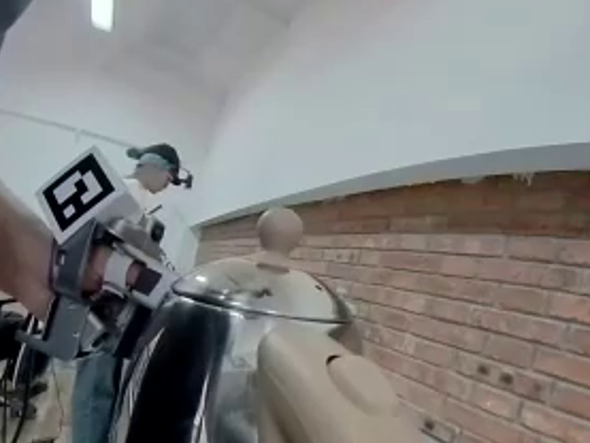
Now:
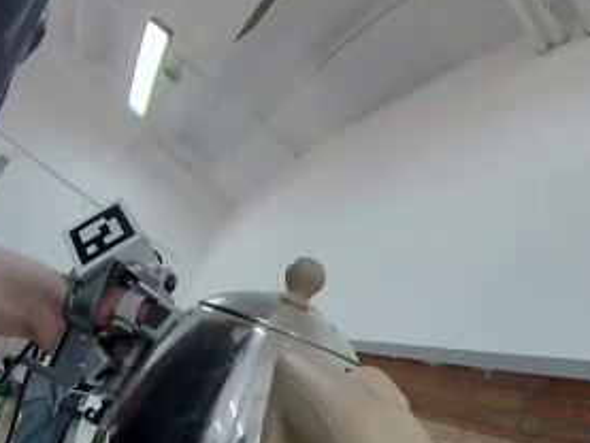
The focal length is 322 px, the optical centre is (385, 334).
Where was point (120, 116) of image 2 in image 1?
[86, 37]
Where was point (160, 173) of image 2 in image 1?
[143, 82]
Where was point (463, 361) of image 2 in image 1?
[503, 166]
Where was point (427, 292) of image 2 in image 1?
[458, 109]
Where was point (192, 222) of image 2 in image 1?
[189, 123]
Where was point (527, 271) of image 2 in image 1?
[557, 71]
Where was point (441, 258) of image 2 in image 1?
[468, 75]
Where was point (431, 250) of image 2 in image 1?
[456, 70]
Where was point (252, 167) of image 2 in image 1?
[238, 48]
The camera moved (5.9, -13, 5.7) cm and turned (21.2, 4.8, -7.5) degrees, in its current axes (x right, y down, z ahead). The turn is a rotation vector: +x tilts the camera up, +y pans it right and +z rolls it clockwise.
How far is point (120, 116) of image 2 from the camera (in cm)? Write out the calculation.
Same point in image 1: (86, 37)
Lens distortion: too large to triangulate
Depth by eye: about 240.5 cm
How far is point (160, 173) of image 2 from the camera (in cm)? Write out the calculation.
Same point in image 1: (143, 82)
Lens distortion: too large to triangulate
Depth by eye: about 277.3 cm
